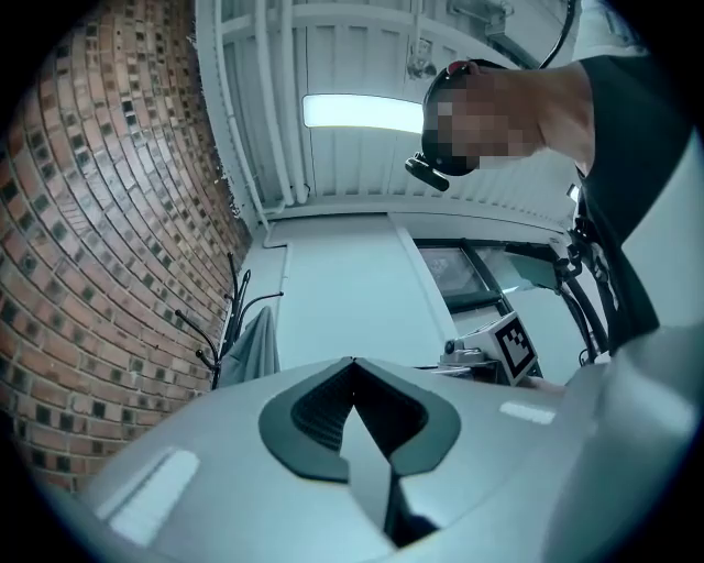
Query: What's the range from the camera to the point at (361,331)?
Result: 86.3 cm.
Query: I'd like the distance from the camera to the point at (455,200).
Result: 164.2 cm.
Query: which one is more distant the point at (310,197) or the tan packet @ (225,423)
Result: Tan packet not found.
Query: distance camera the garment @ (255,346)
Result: 33.3 cm.
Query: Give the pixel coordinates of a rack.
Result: (231,320)
